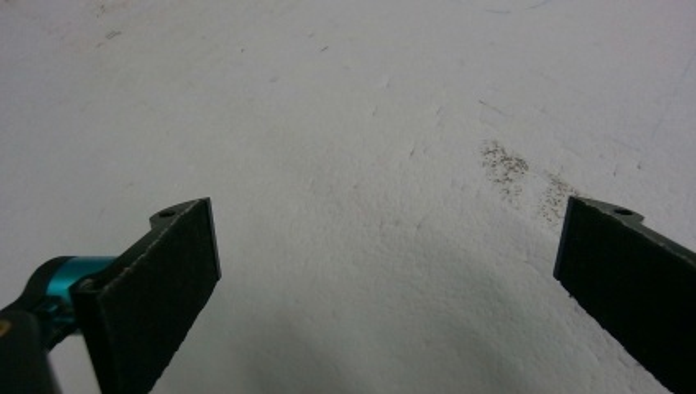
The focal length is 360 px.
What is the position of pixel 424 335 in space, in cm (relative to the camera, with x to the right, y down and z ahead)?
(2.4, 4.3, 11.1)

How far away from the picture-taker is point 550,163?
141 mm

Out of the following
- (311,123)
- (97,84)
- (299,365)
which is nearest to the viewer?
(299,365)

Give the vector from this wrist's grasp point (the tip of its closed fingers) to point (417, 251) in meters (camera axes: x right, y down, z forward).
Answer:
(0.016, 0.013, 0.013)

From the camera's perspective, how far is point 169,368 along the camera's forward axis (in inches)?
4.38

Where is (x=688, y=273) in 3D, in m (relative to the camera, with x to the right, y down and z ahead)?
(0.059, 0.013, 0.061)

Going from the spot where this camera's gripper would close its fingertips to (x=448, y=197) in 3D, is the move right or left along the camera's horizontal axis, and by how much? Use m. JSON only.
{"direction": "right", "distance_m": 0.030}

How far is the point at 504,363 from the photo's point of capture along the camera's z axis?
0.346 ft

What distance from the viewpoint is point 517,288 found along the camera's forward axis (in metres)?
0.117

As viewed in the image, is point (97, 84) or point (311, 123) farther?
point (97, 84)

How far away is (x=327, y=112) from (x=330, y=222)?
0.056 meters

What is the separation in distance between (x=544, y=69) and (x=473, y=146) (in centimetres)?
6.2

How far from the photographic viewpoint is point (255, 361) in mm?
110

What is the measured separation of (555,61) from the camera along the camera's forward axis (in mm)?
171

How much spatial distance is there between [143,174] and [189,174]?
0.020 meters

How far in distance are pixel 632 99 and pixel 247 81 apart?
17.7 centimetres

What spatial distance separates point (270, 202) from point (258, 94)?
0.061 m

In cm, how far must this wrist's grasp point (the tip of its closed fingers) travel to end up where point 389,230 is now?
2.0

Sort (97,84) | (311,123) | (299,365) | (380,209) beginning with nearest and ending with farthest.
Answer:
(299,365), (380,209), (311,123), (97,84)

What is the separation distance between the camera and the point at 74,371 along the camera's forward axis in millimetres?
112

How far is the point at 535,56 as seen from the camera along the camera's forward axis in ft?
0.570

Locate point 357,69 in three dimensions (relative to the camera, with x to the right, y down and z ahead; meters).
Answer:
(0.005, -0.062, 0.176)

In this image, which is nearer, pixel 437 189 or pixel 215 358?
pixel 215 358

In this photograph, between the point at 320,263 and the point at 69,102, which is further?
the point at 69,102

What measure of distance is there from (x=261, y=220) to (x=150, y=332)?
0.237ft

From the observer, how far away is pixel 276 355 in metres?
0.111

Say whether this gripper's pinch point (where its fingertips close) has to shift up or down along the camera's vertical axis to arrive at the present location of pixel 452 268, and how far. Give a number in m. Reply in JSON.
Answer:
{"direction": "down", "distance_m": 0.018}
